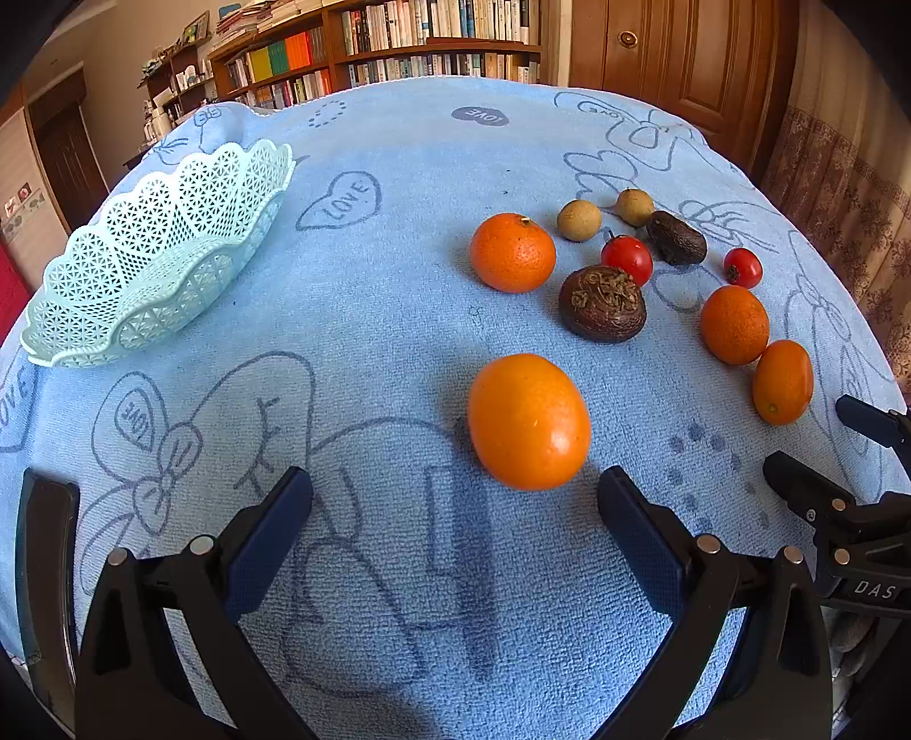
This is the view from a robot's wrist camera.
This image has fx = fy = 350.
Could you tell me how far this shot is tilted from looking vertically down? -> Roughly 36°
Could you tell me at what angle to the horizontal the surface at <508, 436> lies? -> Roughly 42°
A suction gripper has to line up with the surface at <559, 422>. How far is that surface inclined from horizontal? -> Roughly 23°
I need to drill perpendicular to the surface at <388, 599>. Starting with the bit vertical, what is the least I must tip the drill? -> Roughly 0°
